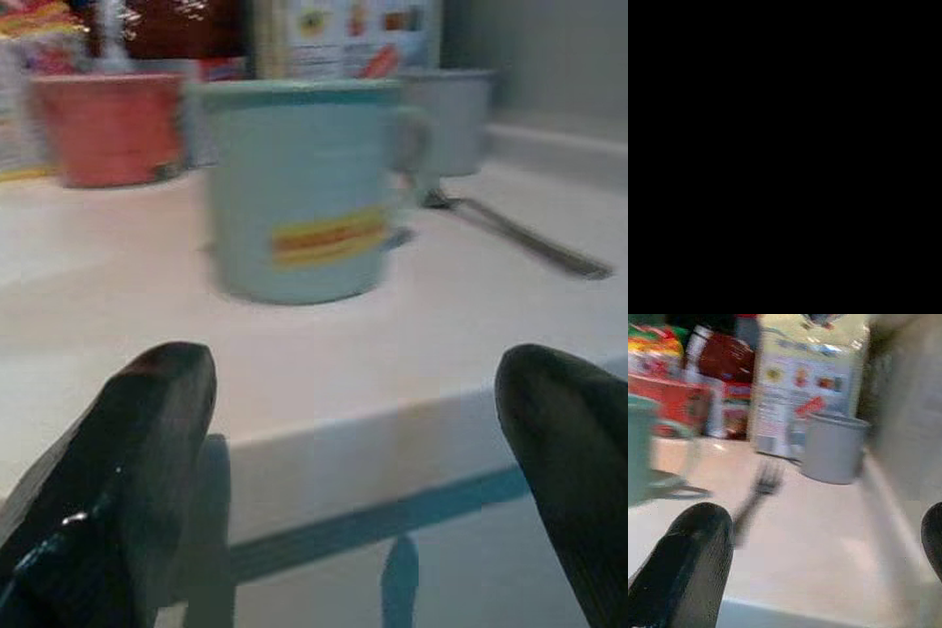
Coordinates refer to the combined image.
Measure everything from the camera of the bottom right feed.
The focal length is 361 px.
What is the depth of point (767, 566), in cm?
24.1
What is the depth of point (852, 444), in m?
0.444
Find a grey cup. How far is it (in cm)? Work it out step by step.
Pixel: (830, 447)
Endpoints: (805, 443), (862, 454)
Span in the image = sqrt((862 - 805)^2 + (454 - 443)^2) = 58 px
Actual span ≈ 7.9 cm
Distance from the camera = focal length * actual span / span in the image = 361 * 7.9 / 58 = 49.2 cm
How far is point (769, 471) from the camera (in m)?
0.472
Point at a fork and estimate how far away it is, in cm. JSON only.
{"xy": [754, 490], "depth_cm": 38.2}
